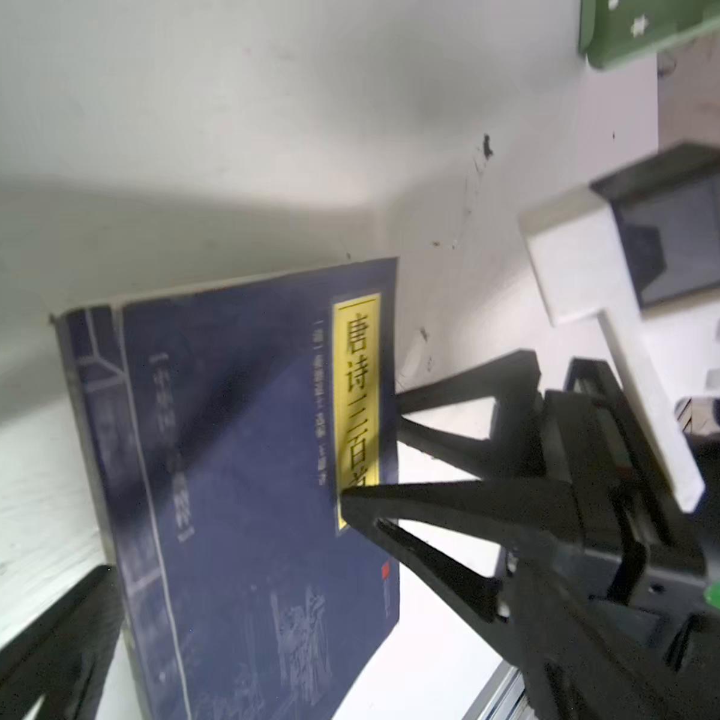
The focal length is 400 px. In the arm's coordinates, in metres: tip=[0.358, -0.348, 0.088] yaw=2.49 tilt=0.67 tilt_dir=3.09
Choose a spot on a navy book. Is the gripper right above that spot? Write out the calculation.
Navy book: pixel (234, 393)
Spot straight below the gripper: (235, 504)
Gap right in the picture ≈ 0.000 m
Gap up in the picture ≈ 0.035 m
Picture right, in the arm's axes = (cos(yaw), sin(yaw)) = (cos(2.49), sin(2.49)) = (-0.795, 0.606)
Picture up, in the arm's axes = (-sin(yaw), cos(yaw)) = (-0.606, -0.795)
Move = gap right × picture right + gap up × picture up = 0.000 × (-0.795, 0.606) + 0.035 × (-0.606, -0.795) = (-0.021, -0.028) m
Target = tip + move = (0.358, -0.348) + (-0.021, -0.028) = (0.337, -0.376) m
Length of the move = √((-0.021)² + (-0.028)²) = 0.035 m
Lined up (within 0.02 m)? 0.035 ≥ 0.02, so no
